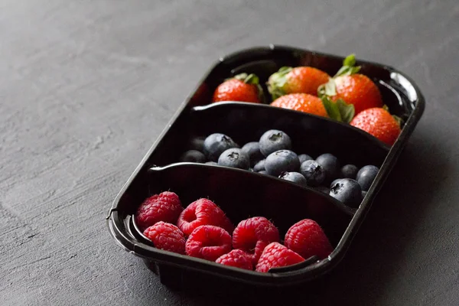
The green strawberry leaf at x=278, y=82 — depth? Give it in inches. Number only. 20.8
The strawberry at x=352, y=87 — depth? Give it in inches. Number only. 20.3
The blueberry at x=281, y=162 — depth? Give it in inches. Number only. 18.0
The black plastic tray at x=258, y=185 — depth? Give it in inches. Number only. 17.5
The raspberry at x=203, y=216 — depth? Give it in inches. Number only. 17.0
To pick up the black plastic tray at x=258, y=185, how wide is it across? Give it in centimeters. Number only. 10.6
